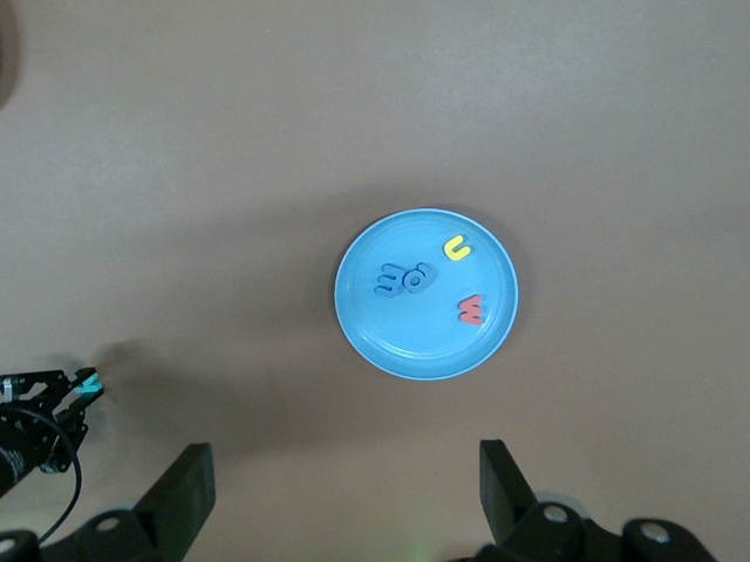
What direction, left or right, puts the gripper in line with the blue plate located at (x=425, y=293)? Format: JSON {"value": "right"}
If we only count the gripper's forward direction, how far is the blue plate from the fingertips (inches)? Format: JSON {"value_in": 14}
